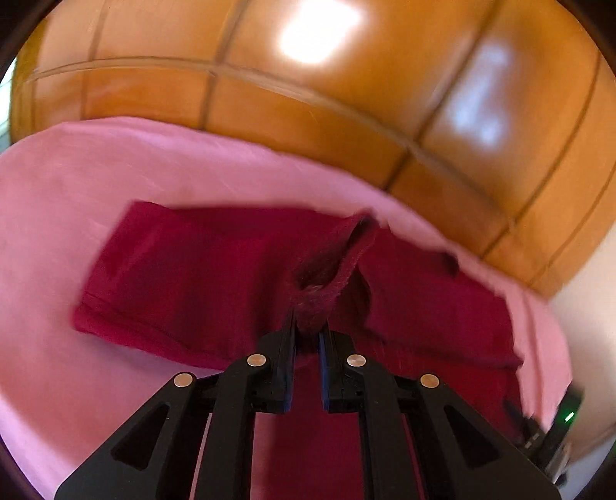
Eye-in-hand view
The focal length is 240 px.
measured depth of the headboard located at (346,96) (m): 0.33
